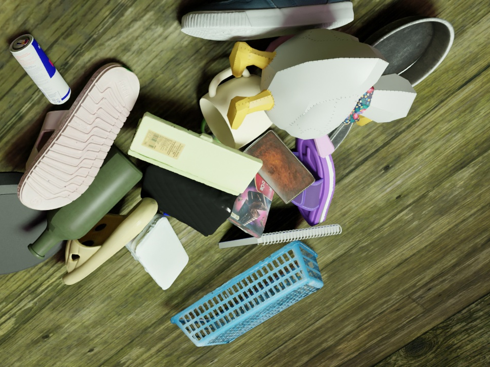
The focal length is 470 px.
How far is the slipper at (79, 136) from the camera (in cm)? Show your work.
Edge pixels: (133, 72), (34, 209)
Actual span across the line of sight ≈ 24.2 cm
Apparent span = √((133 - 34)² + (209 - 72)²) = 169 px
Distance = focal length · actual span / apparent span = 470 · 24.2 / 169 = 67.3 cm
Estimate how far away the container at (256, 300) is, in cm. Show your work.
Edge pixels: (184, 333), (317, 254)
Actual span across the line of sight ≈ 38.0 cm
Apparent span = √((317 - 184)² + (333 - 254)²) = 155 px
Distance = focal length · actual span / apparent span = 470 · 38.0 / 155 = 115.2 cm
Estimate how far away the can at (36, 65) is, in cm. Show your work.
Edge pixels: (17, 37), (65, 102)
Actual span across the line of sight ≈ 10.3 cm
Apparent span = √((65 - 17)² + (102 - 37)²) = 81 px
Distance = focal length · actual span / apparent span = 470 · 10.3 / 81 = 59.8 cm
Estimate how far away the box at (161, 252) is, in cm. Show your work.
Edge pixels: (143, 229), (181, 272)
Actual span across the line of sight ≈ 11.5 cm
Apparent span = √((181 - 143)² + (272 - 229)²) = 57 px
Distance = focal length · actual span / apparent span = 470 · 11.5 / 57 = 94.8 cm
